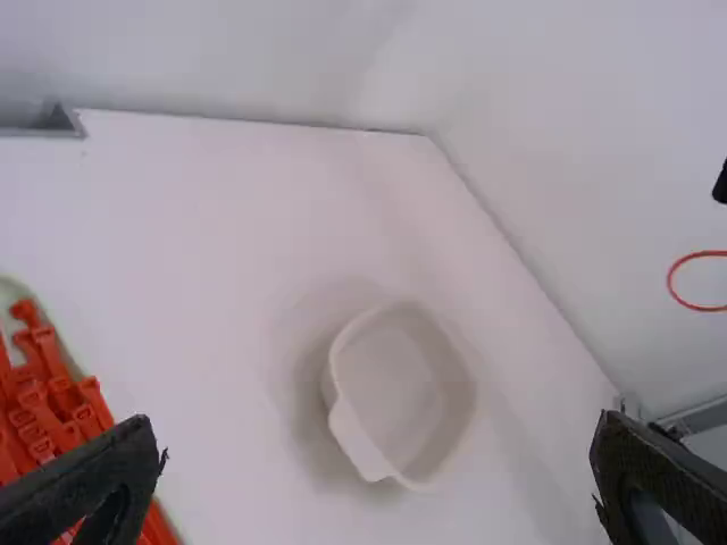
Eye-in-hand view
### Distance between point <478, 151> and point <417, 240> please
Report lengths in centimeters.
They're about 41.2 cm apart.

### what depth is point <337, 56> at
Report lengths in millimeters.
539 mm from the camera.

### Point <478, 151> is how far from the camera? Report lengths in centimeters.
It's about 95.6 cm away.

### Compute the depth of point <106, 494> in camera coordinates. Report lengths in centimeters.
Roughly 7.7 cm.

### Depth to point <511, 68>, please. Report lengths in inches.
Roughly 35.0 in from the viewpoint.

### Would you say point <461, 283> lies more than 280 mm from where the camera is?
Yes.

